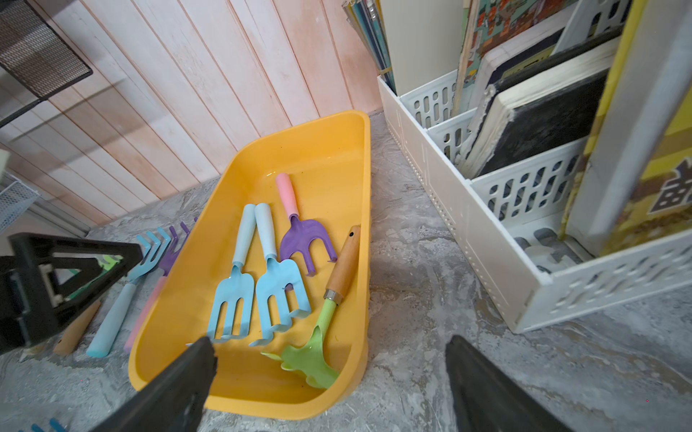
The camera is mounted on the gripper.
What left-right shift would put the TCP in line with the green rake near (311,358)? Left: 0.021 m
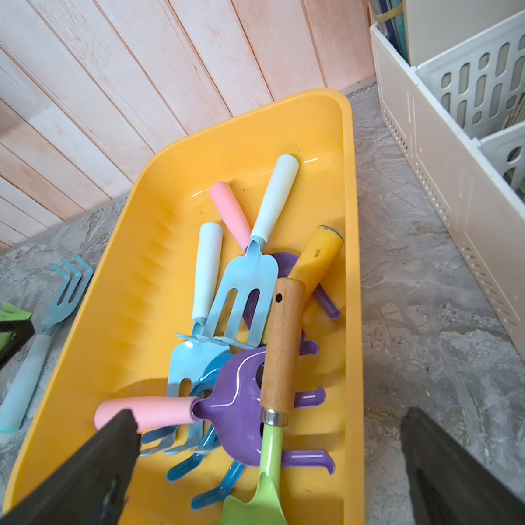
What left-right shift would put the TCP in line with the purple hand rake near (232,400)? Left: 0.029 m
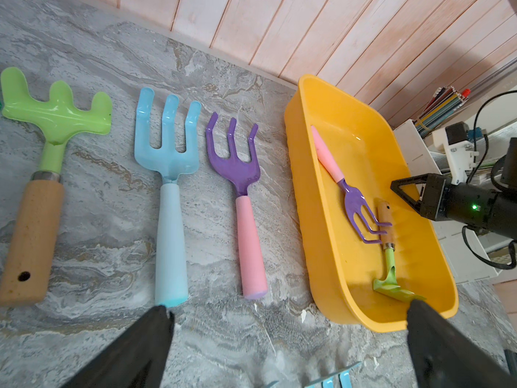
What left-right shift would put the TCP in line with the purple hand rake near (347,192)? Right: 0.099 m
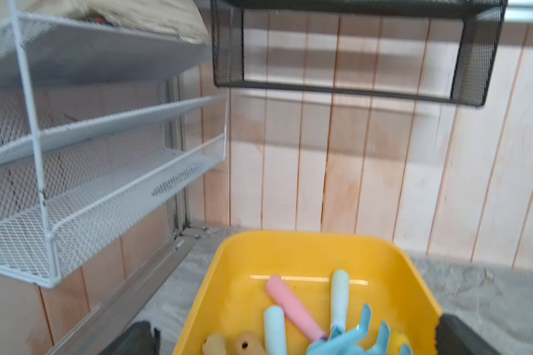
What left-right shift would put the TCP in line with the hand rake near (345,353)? Right: 0.053 m
